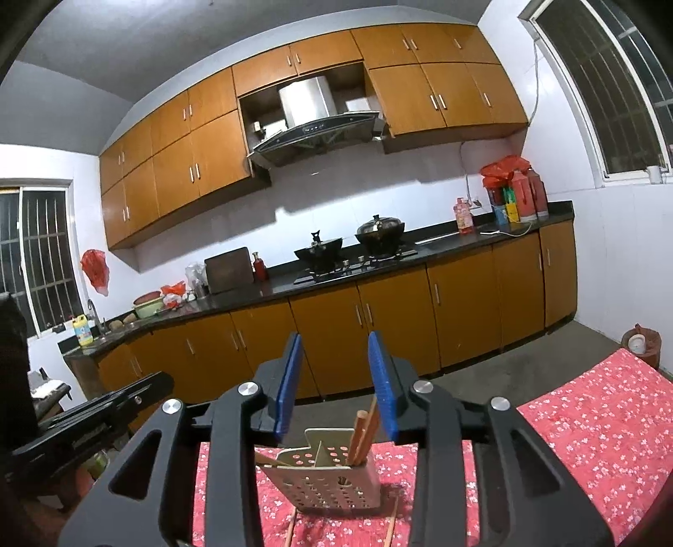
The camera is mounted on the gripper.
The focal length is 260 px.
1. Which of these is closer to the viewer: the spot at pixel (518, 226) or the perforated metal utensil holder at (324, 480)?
perforated metal utensil holder at (324, 480)
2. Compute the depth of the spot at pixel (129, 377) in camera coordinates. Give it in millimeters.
1200
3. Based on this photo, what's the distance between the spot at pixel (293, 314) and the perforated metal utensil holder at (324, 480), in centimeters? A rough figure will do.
122
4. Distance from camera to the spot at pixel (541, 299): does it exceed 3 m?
No
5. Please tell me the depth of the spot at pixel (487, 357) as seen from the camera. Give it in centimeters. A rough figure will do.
143
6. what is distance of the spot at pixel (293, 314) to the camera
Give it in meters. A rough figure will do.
1.42
